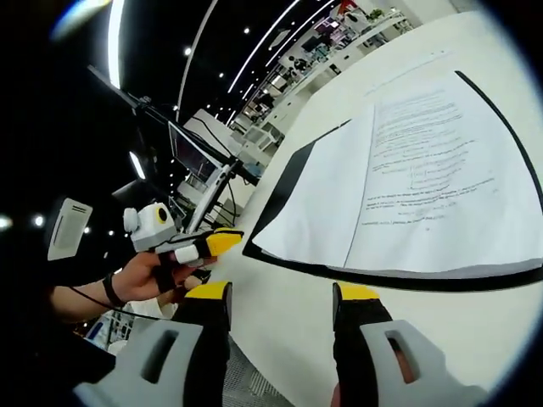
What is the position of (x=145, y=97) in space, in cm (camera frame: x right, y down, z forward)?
(-57.9, -48.2, 50.7)

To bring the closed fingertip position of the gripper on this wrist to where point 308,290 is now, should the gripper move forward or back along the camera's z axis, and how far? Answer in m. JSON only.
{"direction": "forward", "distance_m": 0.057}

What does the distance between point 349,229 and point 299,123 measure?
26.79 inches

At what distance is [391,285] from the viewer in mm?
112

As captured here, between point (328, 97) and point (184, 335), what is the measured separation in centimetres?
78.5

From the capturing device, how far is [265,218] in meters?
0.401

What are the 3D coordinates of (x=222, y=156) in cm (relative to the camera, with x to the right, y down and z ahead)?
(-21.9, -20.2, 66.6)

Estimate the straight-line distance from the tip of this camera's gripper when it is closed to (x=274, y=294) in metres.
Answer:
0.113

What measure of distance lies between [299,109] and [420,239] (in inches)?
105.61

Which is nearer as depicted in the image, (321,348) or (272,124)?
(321,348)

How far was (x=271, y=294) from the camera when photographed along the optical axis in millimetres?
229

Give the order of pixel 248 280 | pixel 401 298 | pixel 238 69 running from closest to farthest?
1. pixel 401 298
2. pixel 248 280
3. pixel 238 69

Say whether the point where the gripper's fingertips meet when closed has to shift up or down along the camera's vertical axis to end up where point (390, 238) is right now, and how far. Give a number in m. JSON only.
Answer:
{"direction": "up", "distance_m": 0.036}

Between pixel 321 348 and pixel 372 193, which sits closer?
pixel 321 348

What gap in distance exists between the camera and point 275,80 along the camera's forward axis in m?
4.667

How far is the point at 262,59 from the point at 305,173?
245.47 inches

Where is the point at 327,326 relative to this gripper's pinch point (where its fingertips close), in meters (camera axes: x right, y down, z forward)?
(0.041, 0.048, 0.009)

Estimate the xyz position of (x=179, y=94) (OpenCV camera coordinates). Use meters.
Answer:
(-2.108, -2.414, 2.843)

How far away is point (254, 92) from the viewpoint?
15.756 ft

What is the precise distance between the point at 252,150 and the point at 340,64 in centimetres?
243.3

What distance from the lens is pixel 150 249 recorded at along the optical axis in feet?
0.718

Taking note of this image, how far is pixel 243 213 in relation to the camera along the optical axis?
23.15 inches

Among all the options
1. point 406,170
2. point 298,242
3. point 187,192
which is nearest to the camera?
point 406,170

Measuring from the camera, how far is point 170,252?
0.707 ft

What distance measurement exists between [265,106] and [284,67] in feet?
5.664

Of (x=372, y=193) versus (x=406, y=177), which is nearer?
(x=406, y=177)

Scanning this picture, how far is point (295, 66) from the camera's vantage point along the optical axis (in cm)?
431.8
